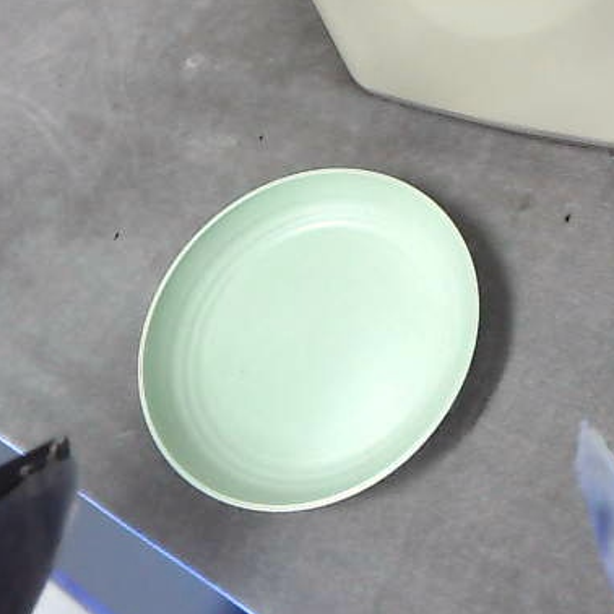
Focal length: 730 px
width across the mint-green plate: 20 cm
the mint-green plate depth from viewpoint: 41 cm
